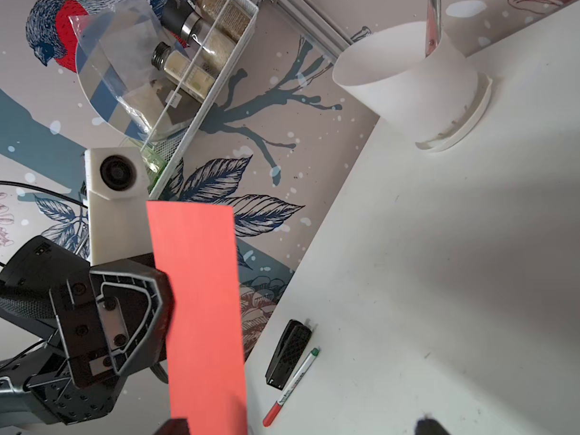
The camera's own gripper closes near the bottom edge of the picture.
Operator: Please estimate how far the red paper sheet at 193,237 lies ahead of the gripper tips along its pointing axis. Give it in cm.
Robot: 5 cm.
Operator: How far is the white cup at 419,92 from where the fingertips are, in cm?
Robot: That's about 41 cm.
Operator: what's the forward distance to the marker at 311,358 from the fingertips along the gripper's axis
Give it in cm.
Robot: Roughly 30 cm ahead of the tips.
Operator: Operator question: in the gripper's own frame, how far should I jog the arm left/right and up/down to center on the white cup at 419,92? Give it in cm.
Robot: Aligning the claw with the white cup at 419,92 in gripper coordinates takes 15 cm to the right and 7 cm up.
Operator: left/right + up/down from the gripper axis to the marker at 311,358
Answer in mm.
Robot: The alignment correction needed for the marker at 311,358 in the gripper's own frame is 16 mm to the right and 264 mm down.
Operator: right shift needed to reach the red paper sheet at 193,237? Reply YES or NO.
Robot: NO.
